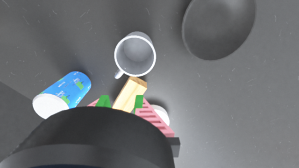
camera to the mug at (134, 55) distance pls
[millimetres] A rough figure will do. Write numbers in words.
Three hundred eighteen millimetres
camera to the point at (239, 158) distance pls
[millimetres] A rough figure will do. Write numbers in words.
Five hundred thirty-four millimetres
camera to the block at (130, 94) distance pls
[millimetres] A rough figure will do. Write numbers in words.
Three hundred thirty-two millimetres
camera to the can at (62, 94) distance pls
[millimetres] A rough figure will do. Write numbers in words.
Two hundred forty-four millimetres
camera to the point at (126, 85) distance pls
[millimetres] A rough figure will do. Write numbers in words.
Three hundred twenty millimetres
